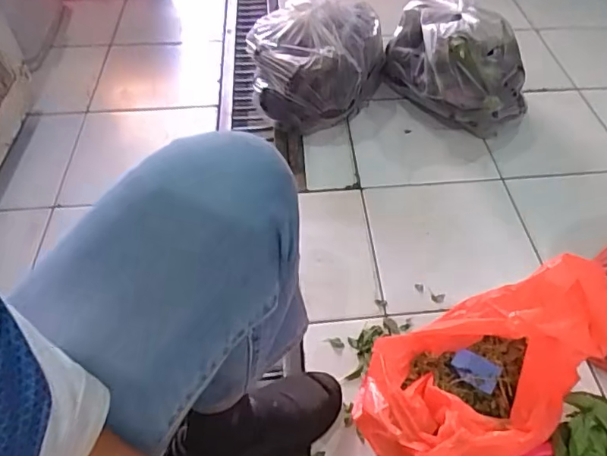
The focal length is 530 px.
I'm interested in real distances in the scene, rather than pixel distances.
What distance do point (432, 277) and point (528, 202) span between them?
267 mm

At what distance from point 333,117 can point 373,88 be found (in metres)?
0.154

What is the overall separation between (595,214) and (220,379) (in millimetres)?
882

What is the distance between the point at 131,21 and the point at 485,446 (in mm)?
1500

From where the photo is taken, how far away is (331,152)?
3.876ft

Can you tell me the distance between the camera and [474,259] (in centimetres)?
103.8

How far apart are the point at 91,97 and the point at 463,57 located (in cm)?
88.2

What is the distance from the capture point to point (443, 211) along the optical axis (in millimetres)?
1073

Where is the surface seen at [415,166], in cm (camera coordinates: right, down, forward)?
(24.1, -13.2, 110.6)

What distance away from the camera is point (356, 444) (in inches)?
29.17

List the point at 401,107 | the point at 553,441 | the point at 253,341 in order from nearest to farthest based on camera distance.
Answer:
the point at 253,341 < the point at 553,441 < the point at 401,107

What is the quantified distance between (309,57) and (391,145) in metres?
0.265

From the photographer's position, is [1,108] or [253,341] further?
[1,108]

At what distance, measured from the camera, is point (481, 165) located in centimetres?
112.1

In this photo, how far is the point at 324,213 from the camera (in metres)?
1.033

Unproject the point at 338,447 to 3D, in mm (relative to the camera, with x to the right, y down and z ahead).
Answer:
(50, 302, 739)

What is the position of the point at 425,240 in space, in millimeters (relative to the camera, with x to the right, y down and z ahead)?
(251, 26, 1064)

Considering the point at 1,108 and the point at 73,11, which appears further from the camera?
the point at 73,11

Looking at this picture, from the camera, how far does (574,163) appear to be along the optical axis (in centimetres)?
109.2

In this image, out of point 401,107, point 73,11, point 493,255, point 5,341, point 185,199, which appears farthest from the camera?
point 73,11

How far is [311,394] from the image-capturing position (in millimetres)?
749

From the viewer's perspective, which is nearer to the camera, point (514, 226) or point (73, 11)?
point (514, 226)

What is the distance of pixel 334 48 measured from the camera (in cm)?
110.1
